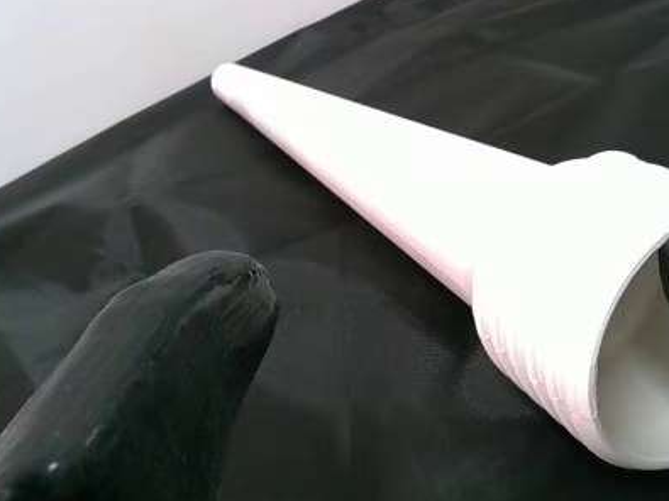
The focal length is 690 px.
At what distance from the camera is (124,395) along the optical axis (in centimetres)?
6.7

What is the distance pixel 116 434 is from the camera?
0.07 metres

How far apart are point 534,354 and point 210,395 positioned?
0.05 meters

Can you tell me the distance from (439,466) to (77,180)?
0.36 m

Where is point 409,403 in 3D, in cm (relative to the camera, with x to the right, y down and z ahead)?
(2.0, 4.0, 18.3)

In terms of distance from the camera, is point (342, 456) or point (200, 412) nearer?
point (200, 412)

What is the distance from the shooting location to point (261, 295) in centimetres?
9.7

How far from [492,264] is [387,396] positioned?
0.240 ft

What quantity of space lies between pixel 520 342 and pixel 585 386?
1.6cm

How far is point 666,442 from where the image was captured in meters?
0.11

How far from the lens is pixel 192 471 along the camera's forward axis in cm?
7.7

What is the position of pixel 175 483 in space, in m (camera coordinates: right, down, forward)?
(-0.016, 0.024, 0.074)

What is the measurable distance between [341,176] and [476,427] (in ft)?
0.30

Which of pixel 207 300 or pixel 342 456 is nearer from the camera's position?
pixel 207 300

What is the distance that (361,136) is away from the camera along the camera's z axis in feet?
0.71

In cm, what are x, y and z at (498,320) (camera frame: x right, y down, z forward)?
(2.9, 1.2, 11.9)

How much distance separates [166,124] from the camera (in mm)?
473

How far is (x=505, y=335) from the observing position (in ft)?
0.39

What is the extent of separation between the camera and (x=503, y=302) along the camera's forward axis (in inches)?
4.65

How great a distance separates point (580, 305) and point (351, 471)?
0.302 feet
